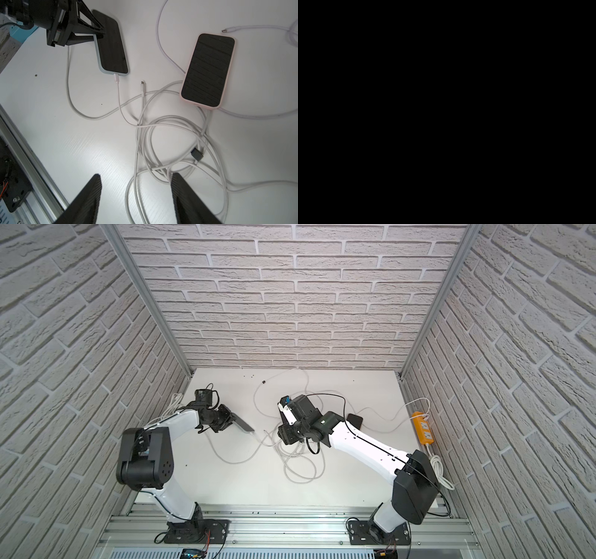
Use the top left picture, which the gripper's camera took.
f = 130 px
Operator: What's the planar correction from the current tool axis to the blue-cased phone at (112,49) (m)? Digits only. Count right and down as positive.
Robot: [-0.062, -0.074]
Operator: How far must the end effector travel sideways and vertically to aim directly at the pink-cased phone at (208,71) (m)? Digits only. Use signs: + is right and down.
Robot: [0.145, -0.039]
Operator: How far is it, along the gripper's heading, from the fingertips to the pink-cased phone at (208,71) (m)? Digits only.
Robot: 0.201
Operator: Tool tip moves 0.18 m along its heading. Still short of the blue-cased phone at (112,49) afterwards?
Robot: yes
